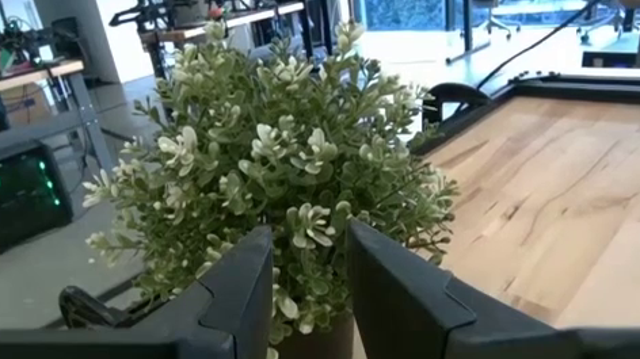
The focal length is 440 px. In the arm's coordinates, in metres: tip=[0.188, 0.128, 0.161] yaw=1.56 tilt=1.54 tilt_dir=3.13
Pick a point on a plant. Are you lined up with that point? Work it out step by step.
Plant: pixel (281, 155)
Going straight down, the gripper lands: below the picture
Error right in the picture ≈ -0.005 m
Error up in the picture ≈ 0.074 m
Picture right, in the arm's axes = (cos(yaw), sin(yaw)) = (cos(1.56), sin(1.56)) = (0.011, 1.000)
Picture up, in the arm's axes = (-sin(yaw), cos(yaw)) = (-1.000, 0.011)
Move = error right × picture right + error up × picture up = -0.005 × (0.011, 1.000) + 0.074 × (-1.000, 0.011) = (-0.074, -0.004) m
Target = tip + move = (0.188, 0.128) + (-0.074, -0.004) = (0.114, 0.124) m
Length of the move = √((-0.074)² + (-0.004)²) = 0.074 m
Lined up (within 0.02 m)? 0.074 ≥ 0.02, so no
